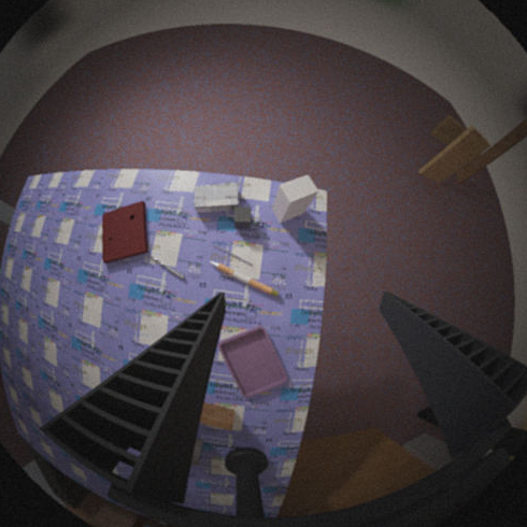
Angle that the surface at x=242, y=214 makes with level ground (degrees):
0
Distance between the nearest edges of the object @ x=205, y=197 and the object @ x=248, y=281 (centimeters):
9.9
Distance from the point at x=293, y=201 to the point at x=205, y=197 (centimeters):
16.6
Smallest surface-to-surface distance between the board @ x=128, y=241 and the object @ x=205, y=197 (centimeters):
11.0
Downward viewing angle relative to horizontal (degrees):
78
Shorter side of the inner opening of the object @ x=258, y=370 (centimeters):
8.0
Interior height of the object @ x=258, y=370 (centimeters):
1.0
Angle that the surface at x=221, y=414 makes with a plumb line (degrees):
1
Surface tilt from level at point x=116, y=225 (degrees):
0
